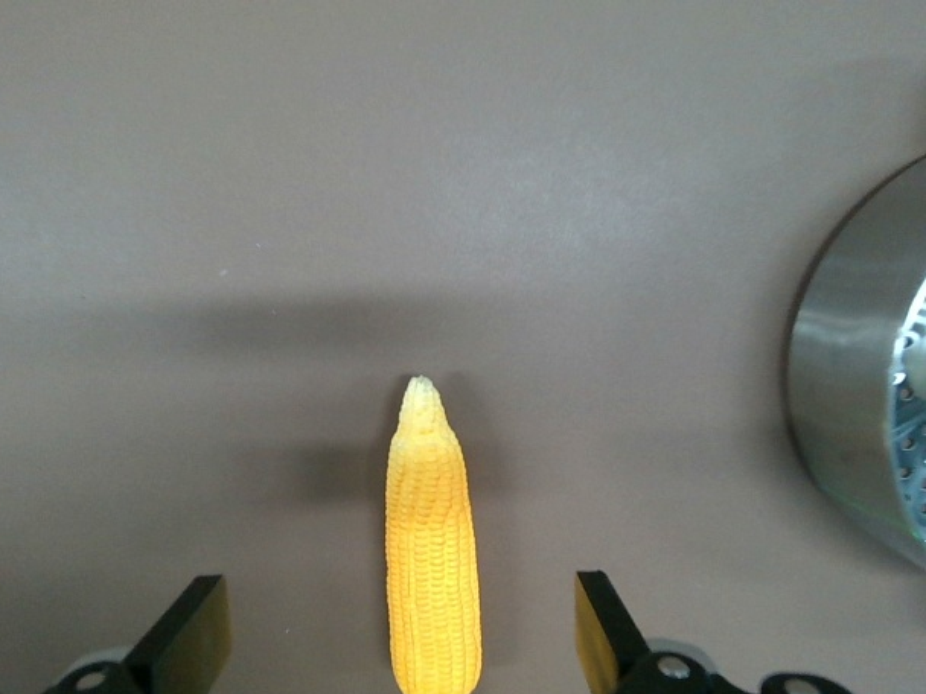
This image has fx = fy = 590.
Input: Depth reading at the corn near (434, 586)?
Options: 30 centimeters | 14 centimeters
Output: 30 centimeters
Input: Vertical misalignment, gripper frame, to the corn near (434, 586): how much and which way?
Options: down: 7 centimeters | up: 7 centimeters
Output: down: 7 centimeters
